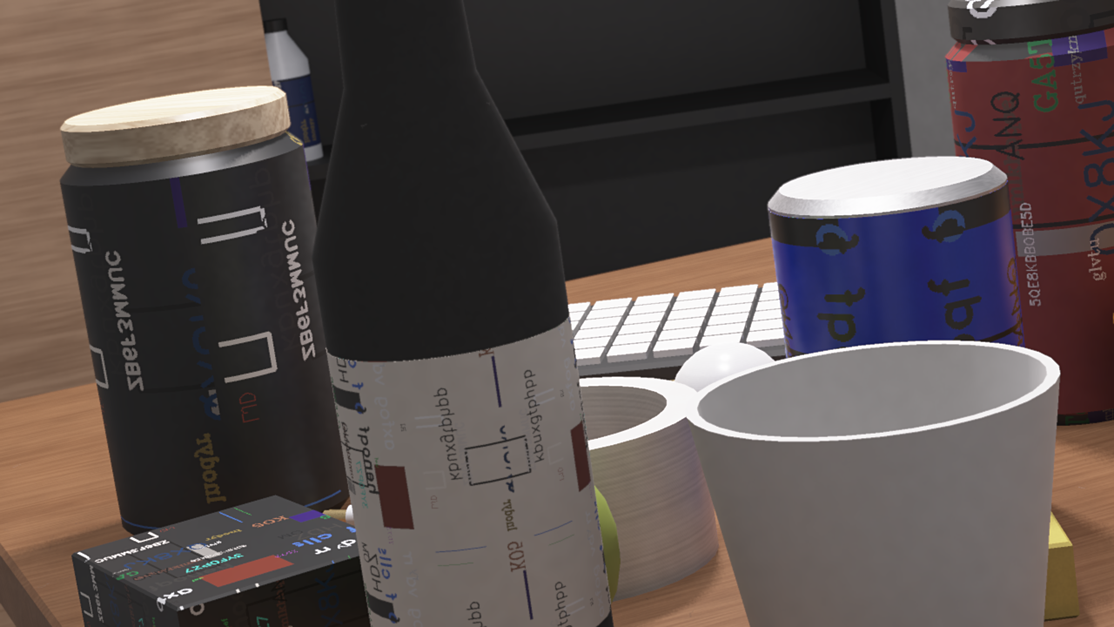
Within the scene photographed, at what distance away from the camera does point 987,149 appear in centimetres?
84.7

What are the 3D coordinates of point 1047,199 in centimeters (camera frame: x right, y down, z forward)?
(16.8, -3.9, 83.9)

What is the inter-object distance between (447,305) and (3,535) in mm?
402

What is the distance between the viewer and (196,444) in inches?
33.27

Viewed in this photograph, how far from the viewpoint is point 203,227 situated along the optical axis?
2.726 ft

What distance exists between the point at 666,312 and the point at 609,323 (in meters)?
0.028

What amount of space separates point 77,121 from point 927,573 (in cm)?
40.2

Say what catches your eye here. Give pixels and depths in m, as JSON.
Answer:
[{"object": "jar", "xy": [203, 304], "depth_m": 0.835}]

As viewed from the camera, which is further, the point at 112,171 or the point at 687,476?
the point at 112,171

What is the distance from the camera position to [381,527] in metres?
0.587

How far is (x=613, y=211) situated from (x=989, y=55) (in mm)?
2072

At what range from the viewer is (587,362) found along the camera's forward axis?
3.269 feet

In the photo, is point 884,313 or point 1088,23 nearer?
point 884,313

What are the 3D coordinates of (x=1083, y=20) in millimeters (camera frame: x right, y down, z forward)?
(178, -99, 829)

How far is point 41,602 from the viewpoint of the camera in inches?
32.57

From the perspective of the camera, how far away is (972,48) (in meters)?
0.847

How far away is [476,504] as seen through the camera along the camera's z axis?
577 mm

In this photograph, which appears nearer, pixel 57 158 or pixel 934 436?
pixel 934 436
